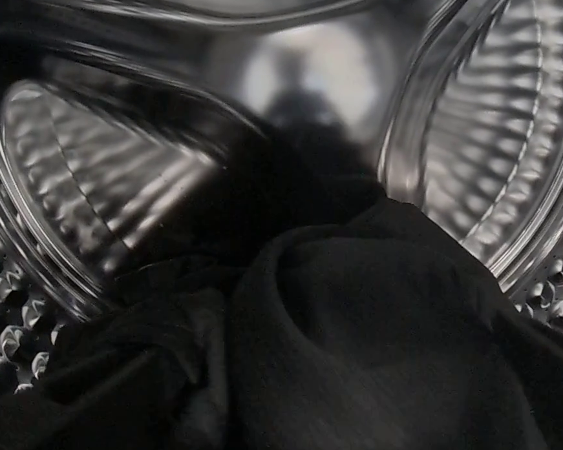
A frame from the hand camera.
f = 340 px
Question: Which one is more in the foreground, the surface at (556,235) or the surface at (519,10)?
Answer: the surface at (519,10)

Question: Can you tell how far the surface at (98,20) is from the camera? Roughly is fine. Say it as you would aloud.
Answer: one hundred fifty-seven millimetres

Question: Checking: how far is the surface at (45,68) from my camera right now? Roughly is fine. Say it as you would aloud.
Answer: one hundred seventy-six millimetres

